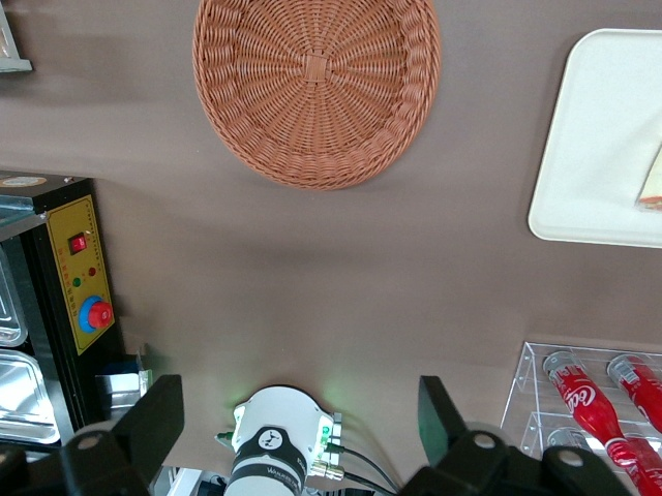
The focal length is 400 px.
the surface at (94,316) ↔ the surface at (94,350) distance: 0.067 meters
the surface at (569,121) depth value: 0.511 meters
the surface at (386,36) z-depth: 0.489 meters
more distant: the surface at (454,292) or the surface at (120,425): the surface at (454,292)
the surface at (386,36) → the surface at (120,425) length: 0.505 meters
